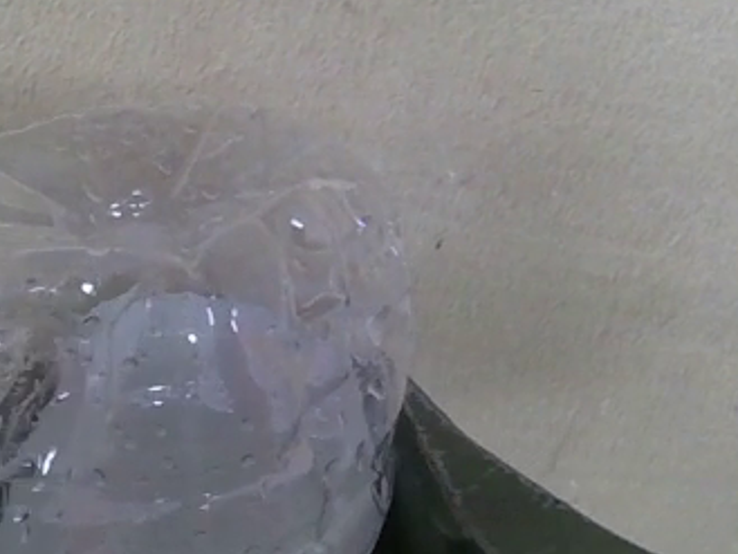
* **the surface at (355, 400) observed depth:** 4.4 inches.
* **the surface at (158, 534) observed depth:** 3.9 inches.
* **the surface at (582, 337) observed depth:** 7.0 inches.
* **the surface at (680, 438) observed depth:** 7.6 inches.
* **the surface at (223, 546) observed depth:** 3.9 inches.
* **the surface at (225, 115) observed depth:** 5.6 inches.
